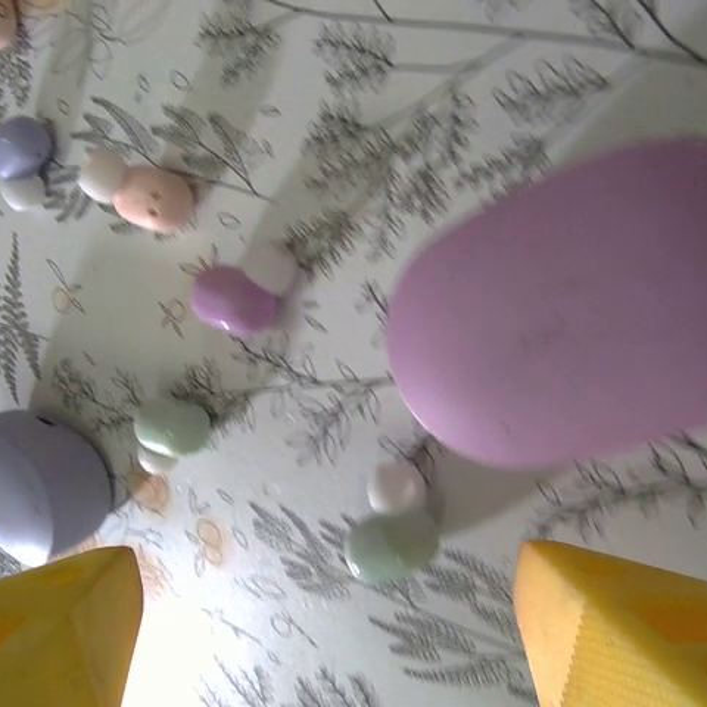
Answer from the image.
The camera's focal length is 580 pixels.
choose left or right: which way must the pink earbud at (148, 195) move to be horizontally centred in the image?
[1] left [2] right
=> [2] right
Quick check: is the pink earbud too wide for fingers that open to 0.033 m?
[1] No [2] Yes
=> [1] No
